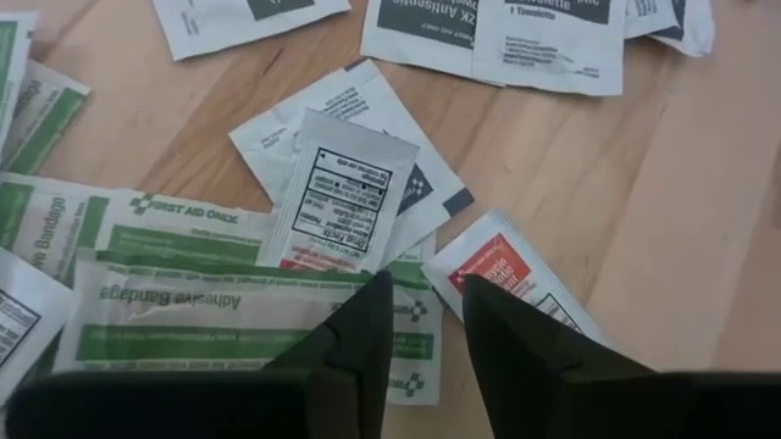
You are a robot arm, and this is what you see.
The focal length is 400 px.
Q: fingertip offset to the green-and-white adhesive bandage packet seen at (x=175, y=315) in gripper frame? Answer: Left 67 millimeters, then down 4 millimeters, then back 8 millimeters.
